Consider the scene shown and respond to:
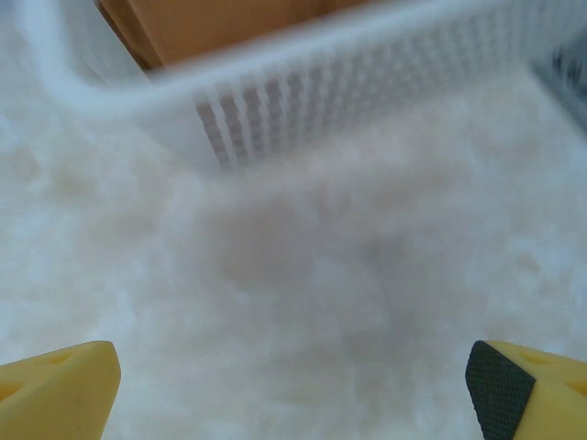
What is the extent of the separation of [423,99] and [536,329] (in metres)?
0.16

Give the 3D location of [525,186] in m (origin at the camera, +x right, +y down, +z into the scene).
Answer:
(0.142, -0.023, 0.219)

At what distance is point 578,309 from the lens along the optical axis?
0.18 m

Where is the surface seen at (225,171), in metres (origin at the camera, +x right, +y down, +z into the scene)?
(-0.044, -0.033, 0.230)

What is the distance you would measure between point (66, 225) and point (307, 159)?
0.16m

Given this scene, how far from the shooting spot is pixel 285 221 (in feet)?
0.71

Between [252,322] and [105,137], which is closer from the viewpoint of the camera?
[252,322]

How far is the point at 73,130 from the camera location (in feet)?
0.87

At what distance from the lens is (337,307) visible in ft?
0.63

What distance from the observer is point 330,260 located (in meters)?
0.20

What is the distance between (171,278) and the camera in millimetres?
204

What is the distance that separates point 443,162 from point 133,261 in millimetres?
201

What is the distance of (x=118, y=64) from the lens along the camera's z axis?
0.18 m

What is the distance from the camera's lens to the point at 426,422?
0.16 meters

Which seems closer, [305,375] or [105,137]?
[305,375]

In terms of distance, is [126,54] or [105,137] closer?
[126,54]

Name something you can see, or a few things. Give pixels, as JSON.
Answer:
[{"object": "brown cloth", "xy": [212, 22]}]

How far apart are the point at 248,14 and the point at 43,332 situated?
19.7 cm
